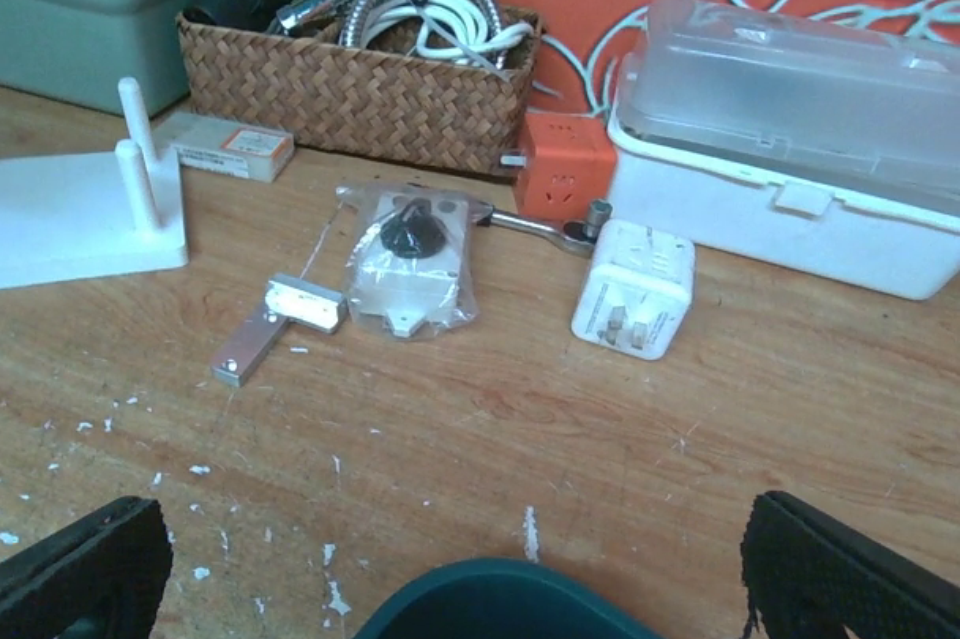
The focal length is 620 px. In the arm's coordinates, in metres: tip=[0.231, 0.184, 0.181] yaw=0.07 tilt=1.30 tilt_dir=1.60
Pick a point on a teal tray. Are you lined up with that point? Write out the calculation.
Teal tray: at (502, 631)
Spot straight below the gripper: below the picture
Offset right in the picture ≈ 0.031 m
Offset up in the picture ≈ 0.033 m
Picture right, in the arm's axes = (cos(yaw), sin(yaw)) = (cos(0.07), sin(0.07)) = (0.998, 0.070)
Picture up, in the arm's axes = (-sin(yaw), cos(yaw)) = (-0.070, 0.998)
Move = offset right * picture right + offset up * picture up = 0.031 * (0.998, 0.070) + 0.033 * (-0.070, 0.998) = (0.029, 0.035) m
Goal = tip + move = (0.231, 0.184) + (0.029, 0.035) = (0.260, 0.219) m
Distance to move = sqrt(0.029^2 + 0.035^2) = 0.045 m
Lined up (within 0.02 m)? 0.045 >= 0.02, so no
